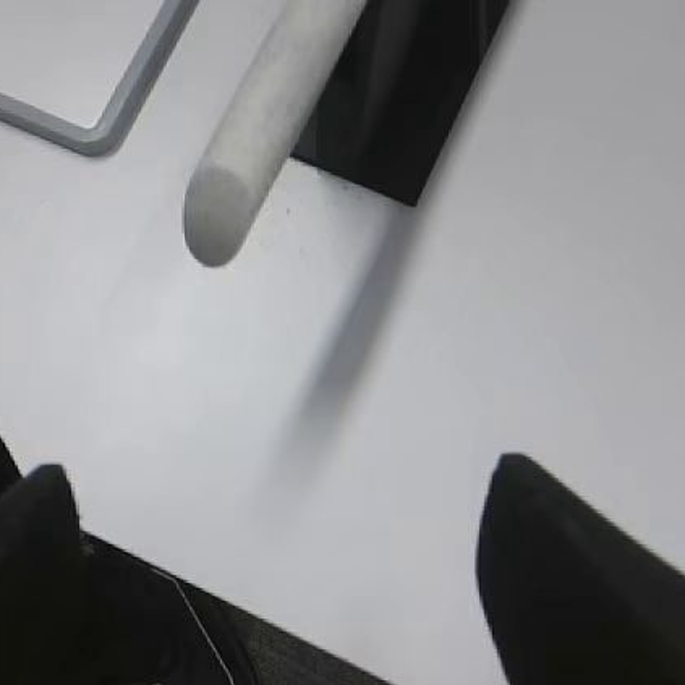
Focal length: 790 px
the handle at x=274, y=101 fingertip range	4.9 inches
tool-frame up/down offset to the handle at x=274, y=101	up by 1.9 inches
